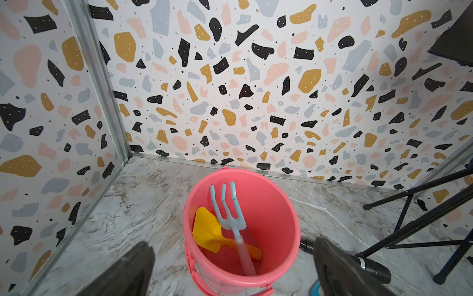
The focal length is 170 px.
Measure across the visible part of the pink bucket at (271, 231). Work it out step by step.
True span: about 19.6 cm
Edges: (183, 231), (299, 231)
Apparent span = 299 - 183 = 116 px
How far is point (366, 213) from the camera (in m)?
0.576
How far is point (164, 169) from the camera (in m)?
0.574
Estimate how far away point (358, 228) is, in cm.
52.7
